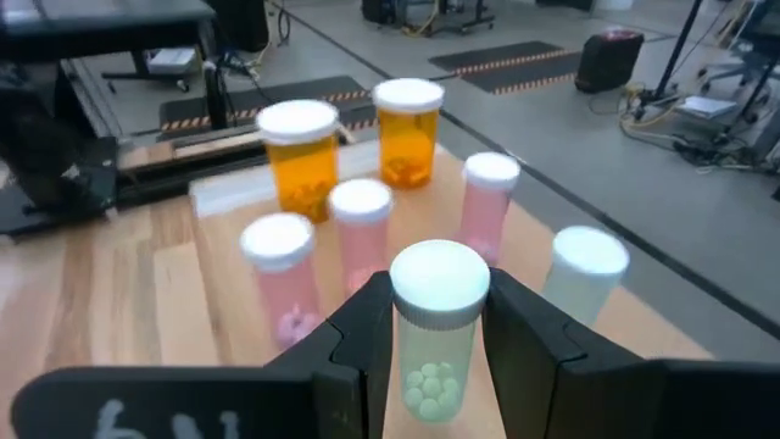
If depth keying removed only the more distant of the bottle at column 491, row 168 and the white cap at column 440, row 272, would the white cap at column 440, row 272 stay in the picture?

Yes.

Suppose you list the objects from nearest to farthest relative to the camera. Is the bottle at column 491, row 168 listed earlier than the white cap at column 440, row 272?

No.

